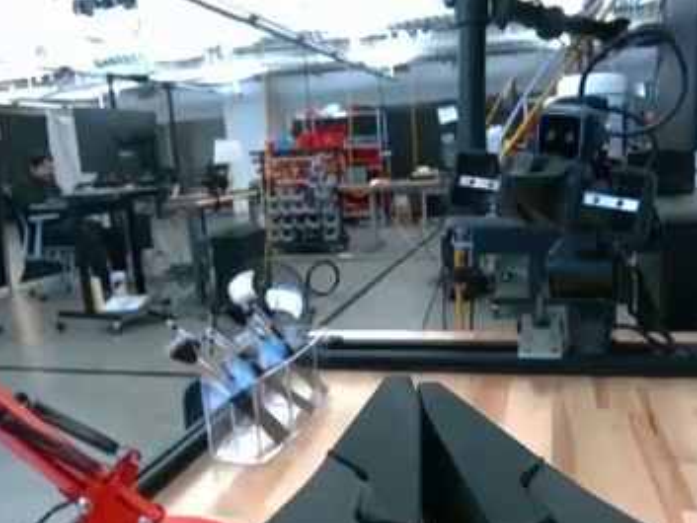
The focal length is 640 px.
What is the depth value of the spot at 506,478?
7.0 cm
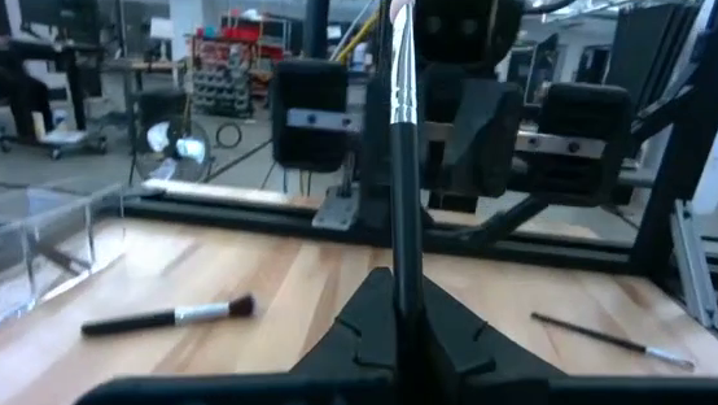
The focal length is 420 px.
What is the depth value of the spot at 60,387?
28.4 cm
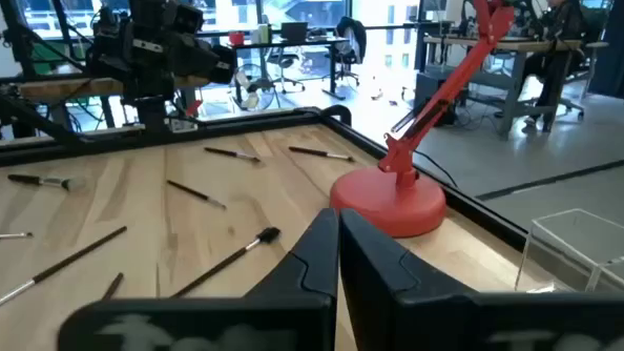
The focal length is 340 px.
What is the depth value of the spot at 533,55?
313.1 cm
